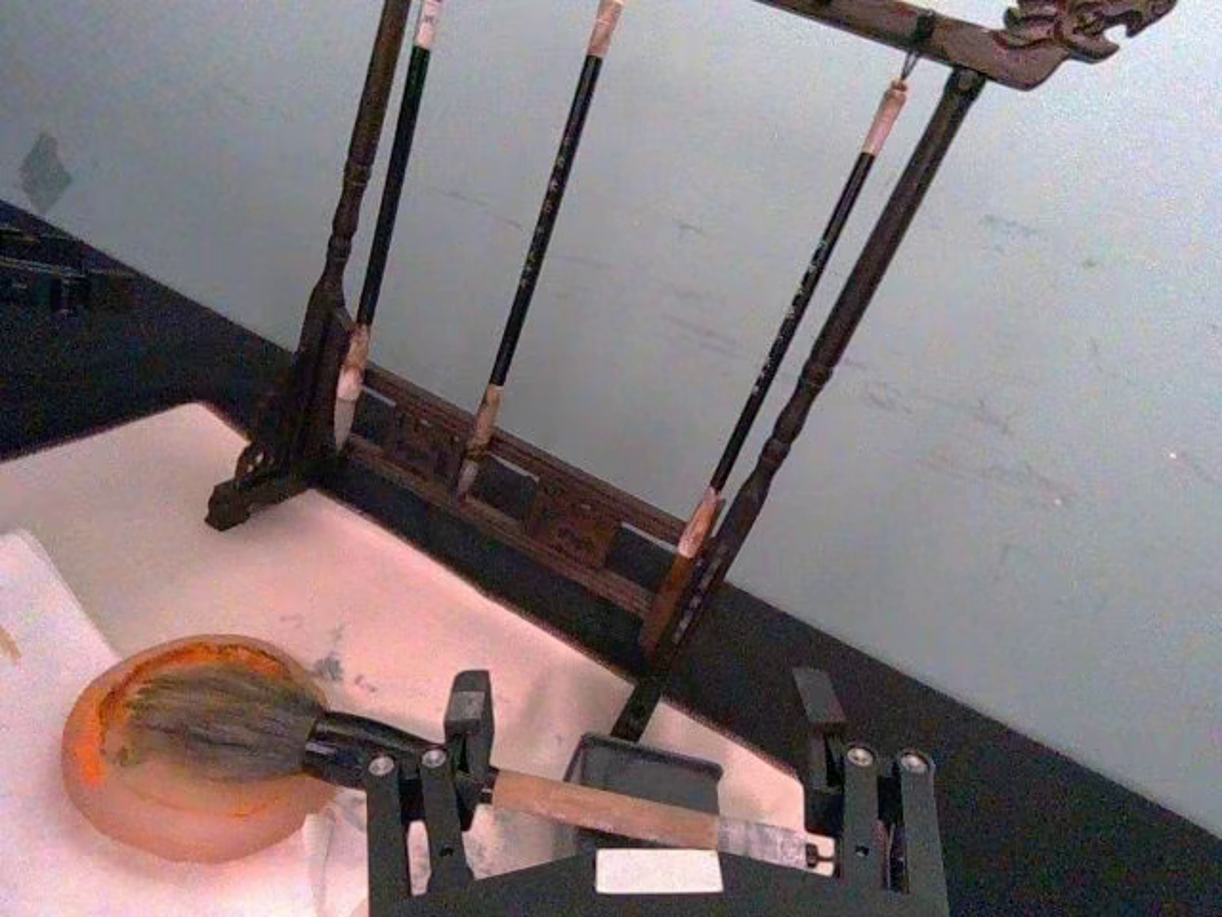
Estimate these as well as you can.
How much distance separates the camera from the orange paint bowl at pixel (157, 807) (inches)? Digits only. 10
